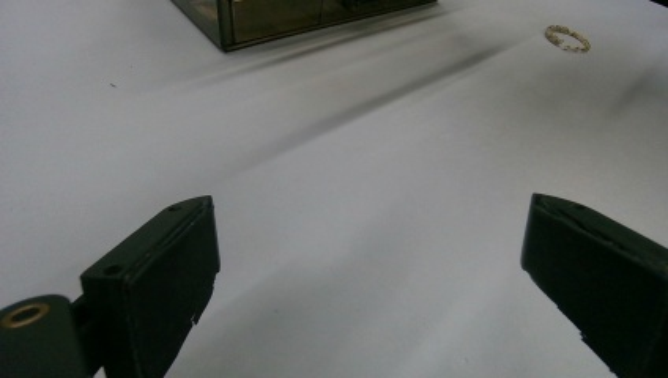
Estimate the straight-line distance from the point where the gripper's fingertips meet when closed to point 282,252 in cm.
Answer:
4.7

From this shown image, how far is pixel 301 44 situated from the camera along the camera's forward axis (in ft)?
0.813

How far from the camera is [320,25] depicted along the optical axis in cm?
26.5

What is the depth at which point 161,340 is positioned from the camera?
0.216 feet

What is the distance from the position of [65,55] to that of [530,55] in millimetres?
345

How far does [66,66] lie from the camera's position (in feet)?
0.636

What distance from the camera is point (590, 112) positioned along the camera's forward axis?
0.252 meters

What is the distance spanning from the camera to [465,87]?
0.809 ft

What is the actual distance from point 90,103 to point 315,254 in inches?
5.71

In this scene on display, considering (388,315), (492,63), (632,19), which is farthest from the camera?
(632,19)

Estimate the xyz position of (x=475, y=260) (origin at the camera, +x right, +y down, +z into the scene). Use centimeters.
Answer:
(6.4, 3.2, 15.5)

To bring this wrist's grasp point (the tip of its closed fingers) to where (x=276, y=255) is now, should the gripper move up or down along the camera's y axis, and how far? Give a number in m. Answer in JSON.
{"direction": "down", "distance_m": 0.020}

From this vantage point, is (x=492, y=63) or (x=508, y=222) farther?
(x=492, y=63)

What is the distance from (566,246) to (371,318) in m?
0.078

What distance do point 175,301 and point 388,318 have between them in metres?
0.086

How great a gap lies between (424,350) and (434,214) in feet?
0.212

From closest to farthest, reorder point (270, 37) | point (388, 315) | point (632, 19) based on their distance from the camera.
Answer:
point (388, 315)
point (270, 37)
point (632, 19)

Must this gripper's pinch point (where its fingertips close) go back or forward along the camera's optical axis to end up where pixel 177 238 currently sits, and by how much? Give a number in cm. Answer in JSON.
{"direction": "back", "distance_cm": 4.3}

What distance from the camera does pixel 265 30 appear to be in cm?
23.6

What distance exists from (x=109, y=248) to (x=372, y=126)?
0.472ft

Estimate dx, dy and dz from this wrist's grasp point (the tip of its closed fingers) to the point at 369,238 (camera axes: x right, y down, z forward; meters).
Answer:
(0.006, 0.015, 0.040)

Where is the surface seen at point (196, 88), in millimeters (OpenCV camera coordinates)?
(-81, -59, 200)

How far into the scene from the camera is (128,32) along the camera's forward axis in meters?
0.225

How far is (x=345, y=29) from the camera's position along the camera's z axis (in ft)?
0.900

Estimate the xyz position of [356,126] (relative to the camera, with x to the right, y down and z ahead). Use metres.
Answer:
(0.013, -0.037, 0.201)

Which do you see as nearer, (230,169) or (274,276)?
(274,276)

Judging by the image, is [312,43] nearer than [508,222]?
No
